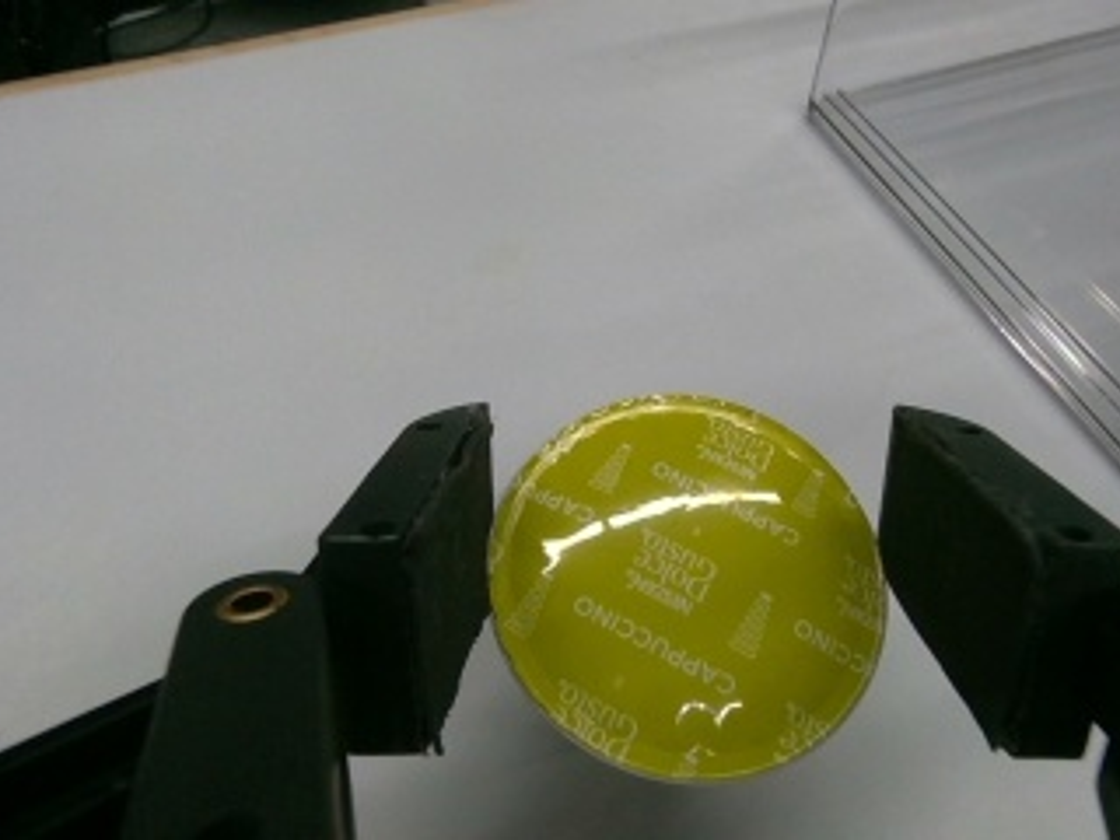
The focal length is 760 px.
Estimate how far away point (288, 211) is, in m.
0.21
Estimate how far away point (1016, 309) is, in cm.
19.5
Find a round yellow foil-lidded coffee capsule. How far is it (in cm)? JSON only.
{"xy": [691, 582], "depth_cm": 9.1}
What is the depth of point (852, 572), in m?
0.09
